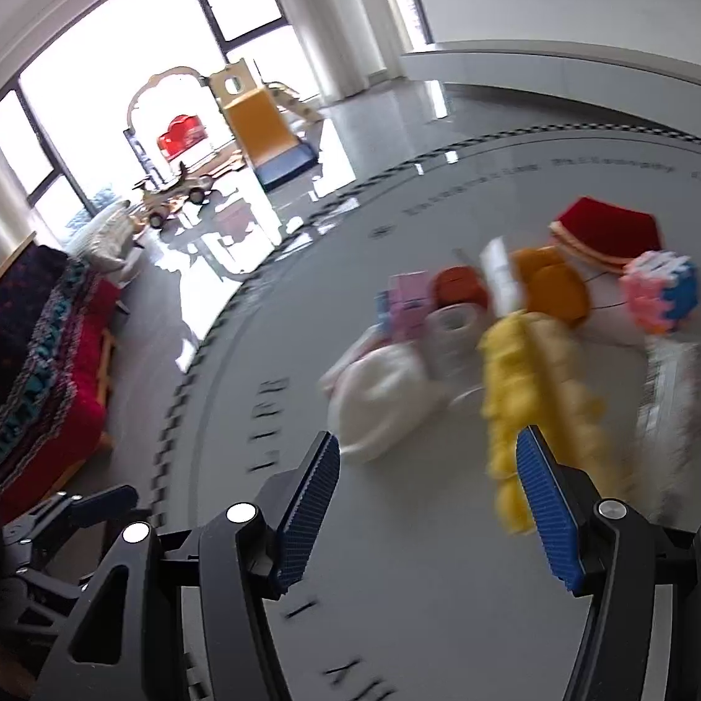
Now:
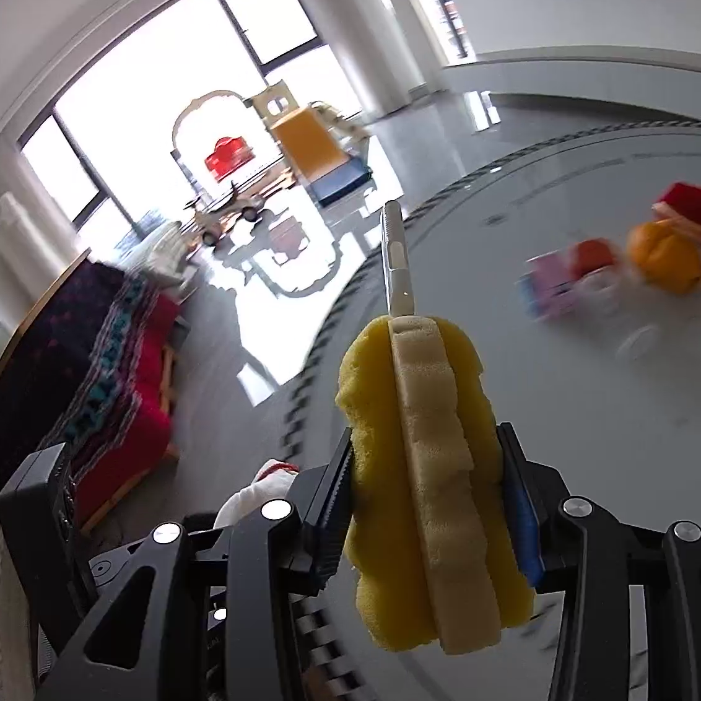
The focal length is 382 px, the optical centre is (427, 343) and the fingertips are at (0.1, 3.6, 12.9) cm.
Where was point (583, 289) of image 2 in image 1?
[433, 324]
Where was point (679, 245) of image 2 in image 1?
[560, 278]
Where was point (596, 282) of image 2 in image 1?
[449, 320]
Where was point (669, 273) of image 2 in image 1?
[544, 310]
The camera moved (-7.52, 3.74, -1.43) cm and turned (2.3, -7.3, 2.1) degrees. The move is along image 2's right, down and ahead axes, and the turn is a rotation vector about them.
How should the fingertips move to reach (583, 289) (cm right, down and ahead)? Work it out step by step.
In image 1: (433, 324)
Lens distortion: too large to triangulate
Depth ≈ 24.8 cm
Right of the camera ≈ 10.8 cm
Down from the camera ≈ -3.8 cm
Offset = (right, down, depth) - fingertips = (10.8, -3.8, 24.8) - (0.1, 3.6, 12.9) = (10.7, -7.4, 11.9) cm
If I closed now, would that point be between the fingertips? no
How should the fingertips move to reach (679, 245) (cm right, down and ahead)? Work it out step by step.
In image 1: (560, 278)
Lens distortion: too large to triangulate
Depth ≈ 21.9 cm
Right of the camera ≈ 17.7 cm
Down from the camera ≈ -6.9 cm
Offset = (right, down, depth) - fingertips = (17.7, -6.9, 21.9) - (0.1, 3.6, 12.9) = (17.6, -10.5, 9.0) cm
If I closed now, would that point be between the fingertips? no
